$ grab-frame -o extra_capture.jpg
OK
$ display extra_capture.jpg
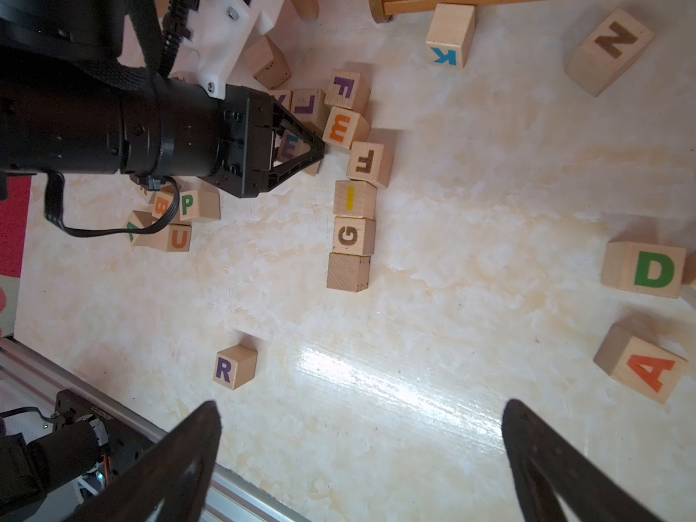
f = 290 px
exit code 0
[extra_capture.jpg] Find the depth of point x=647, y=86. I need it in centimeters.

19.6

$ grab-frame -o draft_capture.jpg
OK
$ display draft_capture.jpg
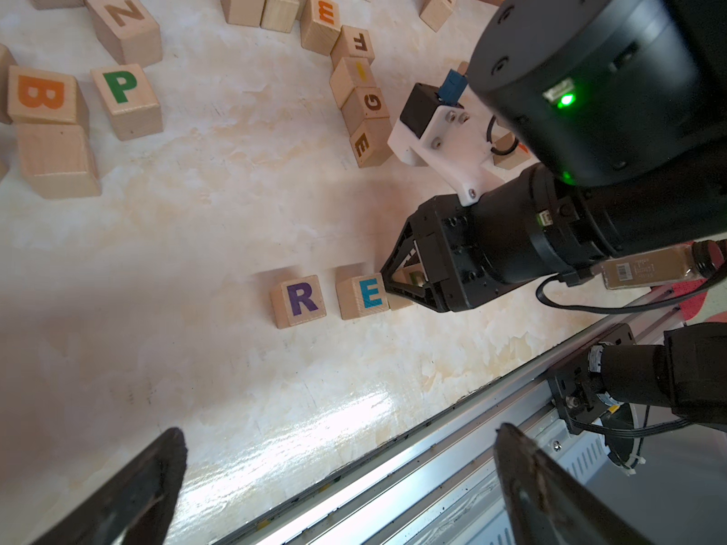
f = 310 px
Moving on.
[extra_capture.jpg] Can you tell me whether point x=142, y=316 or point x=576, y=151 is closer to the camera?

point x=576, y=151

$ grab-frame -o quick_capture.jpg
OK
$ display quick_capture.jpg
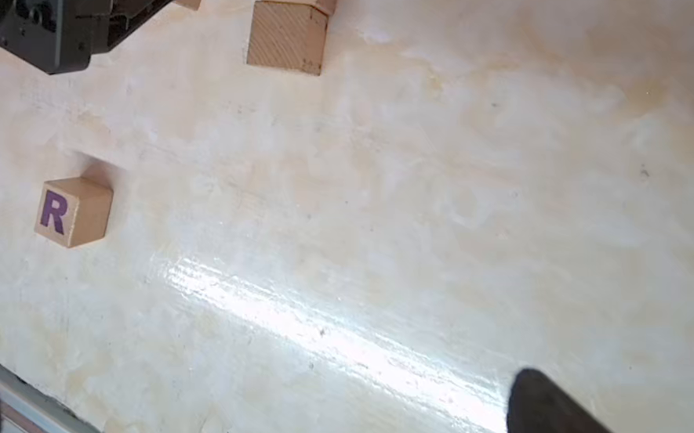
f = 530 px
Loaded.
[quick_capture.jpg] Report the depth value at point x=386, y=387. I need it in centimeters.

27.9

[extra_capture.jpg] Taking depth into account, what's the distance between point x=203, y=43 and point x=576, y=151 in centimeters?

26.2

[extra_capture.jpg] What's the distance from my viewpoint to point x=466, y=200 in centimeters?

24.2

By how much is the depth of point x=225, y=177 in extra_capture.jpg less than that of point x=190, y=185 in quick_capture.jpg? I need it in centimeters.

9.3

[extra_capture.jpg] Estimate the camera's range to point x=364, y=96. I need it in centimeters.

26.5

